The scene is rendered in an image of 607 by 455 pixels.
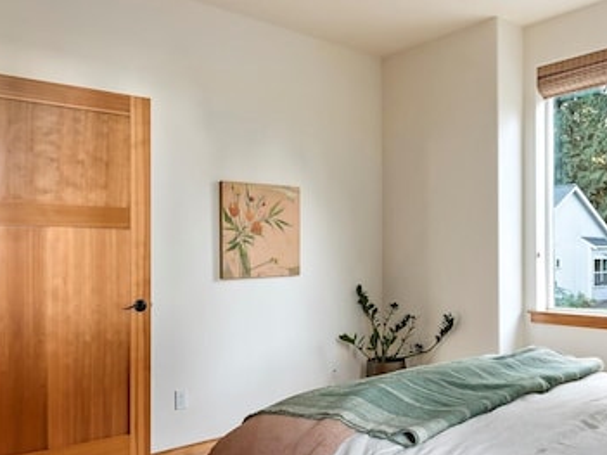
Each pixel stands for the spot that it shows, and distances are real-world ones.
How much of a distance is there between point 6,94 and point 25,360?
1.27 m

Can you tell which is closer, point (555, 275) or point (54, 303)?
point (54, 303)

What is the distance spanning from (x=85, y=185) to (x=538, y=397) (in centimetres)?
234

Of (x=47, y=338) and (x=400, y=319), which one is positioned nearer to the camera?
(x=47, y=338)

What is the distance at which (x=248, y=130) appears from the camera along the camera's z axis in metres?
3.86

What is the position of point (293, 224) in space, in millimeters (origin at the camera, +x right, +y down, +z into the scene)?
(-69, -19, 4036)

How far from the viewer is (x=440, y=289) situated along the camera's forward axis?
4.10 meters

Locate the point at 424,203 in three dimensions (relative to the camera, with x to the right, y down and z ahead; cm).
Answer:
(87, -17, 424)

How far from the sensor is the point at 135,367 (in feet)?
10.4

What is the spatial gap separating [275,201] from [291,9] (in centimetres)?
120

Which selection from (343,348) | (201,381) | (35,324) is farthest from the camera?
(343,348)

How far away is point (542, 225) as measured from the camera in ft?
12.7

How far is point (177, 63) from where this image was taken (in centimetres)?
358

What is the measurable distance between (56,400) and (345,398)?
5.83ft

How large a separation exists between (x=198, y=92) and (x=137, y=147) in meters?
0.61

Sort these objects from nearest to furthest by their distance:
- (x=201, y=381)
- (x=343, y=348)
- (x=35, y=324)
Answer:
(x=35, y=324)
(x=201, y=381)
(x=343, y=348)

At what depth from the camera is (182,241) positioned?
3.52 metres

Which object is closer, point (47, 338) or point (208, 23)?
point (47, 338)

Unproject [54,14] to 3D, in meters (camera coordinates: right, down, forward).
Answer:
(-1.28, -1.09, 3.14)

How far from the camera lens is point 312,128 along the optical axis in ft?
13.8

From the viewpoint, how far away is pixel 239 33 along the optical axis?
3859mm

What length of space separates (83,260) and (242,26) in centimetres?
183

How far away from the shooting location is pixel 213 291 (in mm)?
3648
